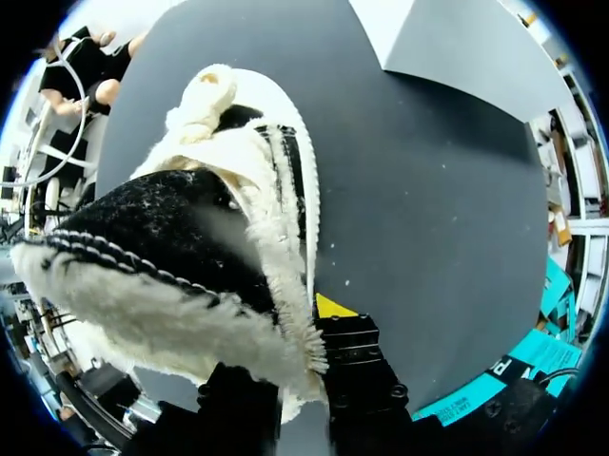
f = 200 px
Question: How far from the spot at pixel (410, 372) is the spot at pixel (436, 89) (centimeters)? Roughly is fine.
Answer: Estimated: 30 centimeters.

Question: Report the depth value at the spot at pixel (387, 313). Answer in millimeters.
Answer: About 143 millimeters.

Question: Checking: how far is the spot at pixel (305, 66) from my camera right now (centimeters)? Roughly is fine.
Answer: 15 centimeters.

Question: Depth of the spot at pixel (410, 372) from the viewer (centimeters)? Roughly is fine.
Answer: It's about 14 centimeters away.

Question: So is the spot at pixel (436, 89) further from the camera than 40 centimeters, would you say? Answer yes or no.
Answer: no

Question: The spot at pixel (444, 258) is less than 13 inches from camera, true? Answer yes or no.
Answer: yes

